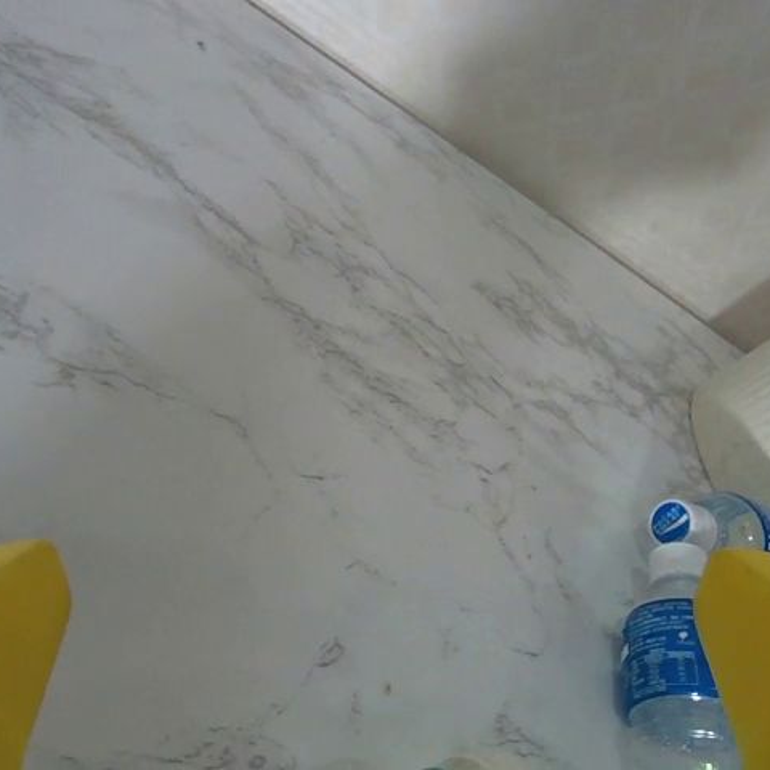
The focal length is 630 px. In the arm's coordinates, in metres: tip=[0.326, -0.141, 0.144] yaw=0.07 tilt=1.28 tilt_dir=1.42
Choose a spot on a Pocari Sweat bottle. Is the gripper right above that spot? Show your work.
Pocari Sweat bottle: at (677, 730)
Going straight down, the gripper lands at: (111, 721)
Offset right in the picture ~ 0.236 m
Offset up in the picture ~ 0.022 m
Picture right, in the arm's axes = (cos(yaw), sin(yaw)) = (cos(0.07), sin(0.07)) = (0.998, 0.070)
Picture up, in the arm's axes = (-sin(yaw), cos(yaw)) = (-0.070, 0.998)
Move = offset right * picture right + offset up * picture up = 0.236 * (0.998, 0.070) + 0.022 * (-0.070, 0.998) = (0.234, 0.038) m
New position = tip + move = (0.326, -0.141) + (0.234, 0.038) = (0.560, -0.103) m
Distance to move = sqrt(0.234**2 + 0.038**2) = 0.237 m
Lined up (within 0.02 m)? 0.237 >= 0.02, so no
